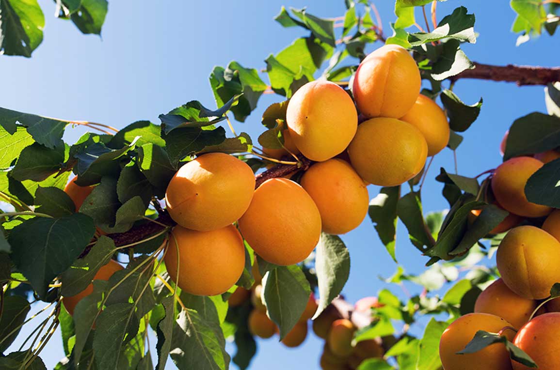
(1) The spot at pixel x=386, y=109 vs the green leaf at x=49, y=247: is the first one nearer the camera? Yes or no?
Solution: no
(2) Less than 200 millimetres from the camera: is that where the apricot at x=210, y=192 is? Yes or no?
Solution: no
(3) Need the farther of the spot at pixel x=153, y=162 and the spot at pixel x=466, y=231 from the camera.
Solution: the spot at pixel x=466, y=231
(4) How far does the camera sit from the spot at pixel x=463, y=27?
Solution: 479 millimetres
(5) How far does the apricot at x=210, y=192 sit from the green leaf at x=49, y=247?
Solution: 89 millimetres
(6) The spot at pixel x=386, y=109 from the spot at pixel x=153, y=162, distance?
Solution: 152 millimetres
